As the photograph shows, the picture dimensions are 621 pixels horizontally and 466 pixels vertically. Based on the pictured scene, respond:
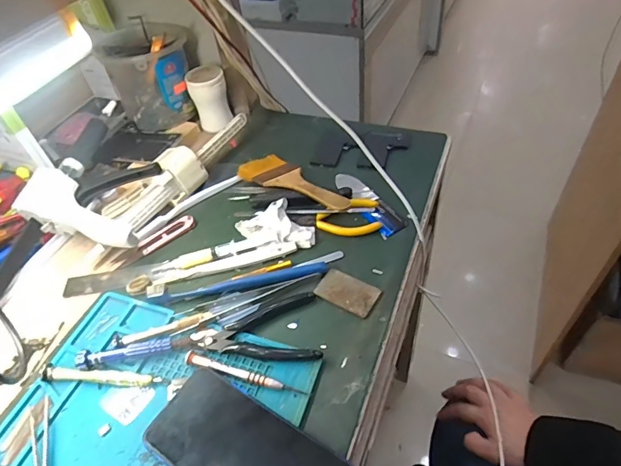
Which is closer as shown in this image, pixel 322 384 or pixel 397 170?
pixel 322 384

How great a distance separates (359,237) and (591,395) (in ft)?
2.975

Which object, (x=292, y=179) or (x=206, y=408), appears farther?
(x=292, y=179)

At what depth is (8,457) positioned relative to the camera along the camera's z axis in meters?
0.355

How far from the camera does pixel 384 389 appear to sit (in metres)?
0.523

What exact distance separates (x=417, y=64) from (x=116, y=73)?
6.184ft

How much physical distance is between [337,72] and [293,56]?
5.42 inches

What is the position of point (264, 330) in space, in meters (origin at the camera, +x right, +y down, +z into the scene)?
(-0.044, 0.094, 0.414)

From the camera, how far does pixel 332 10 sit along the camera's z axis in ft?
3.657

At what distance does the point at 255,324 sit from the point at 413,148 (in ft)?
1.039

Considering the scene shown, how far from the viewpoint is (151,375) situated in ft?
1.276

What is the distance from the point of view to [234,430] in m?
0.341

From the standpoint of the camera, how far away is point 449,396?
0.627m

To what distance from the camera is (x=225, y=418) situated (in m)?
0.346

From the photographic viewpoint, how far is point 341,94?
1.256 meters

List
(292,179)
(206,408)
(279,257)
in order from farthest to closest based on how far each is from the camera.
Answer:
1. (292,179)
2. (279,257)
3. (206,408)

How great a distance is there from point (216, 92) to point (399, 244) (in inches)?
13.57

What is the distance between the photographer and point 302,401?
362 millimetres

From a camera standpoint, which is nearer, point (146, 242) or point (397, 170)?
point (146, 242)

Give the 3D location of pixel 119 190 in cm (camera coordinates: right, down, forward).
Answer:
(-25.0, -5.5, 56.1)

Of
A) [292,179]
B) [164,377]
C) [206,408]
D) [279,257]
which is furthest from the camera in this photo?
[292,179]

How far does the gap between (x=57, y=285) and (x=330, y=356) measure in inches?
12.42

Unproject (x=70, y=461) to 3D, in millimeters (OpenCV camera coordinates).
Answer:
(-194, 185, 348)
